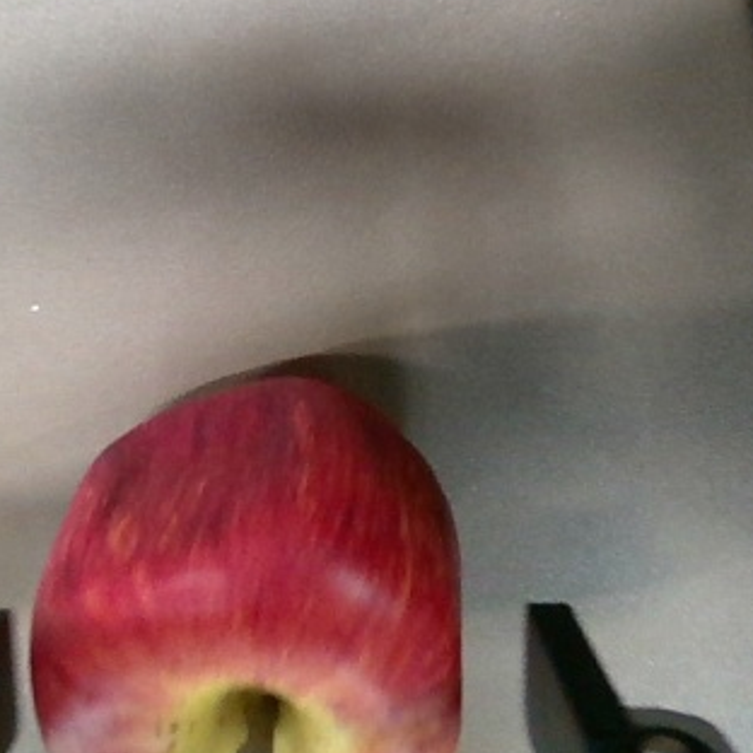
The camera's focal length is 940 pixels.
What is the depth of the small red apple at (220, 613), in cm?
13.0
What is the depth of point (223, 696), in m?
0.12
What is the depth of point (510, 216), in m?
0.16
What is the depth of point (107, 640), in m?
0.12
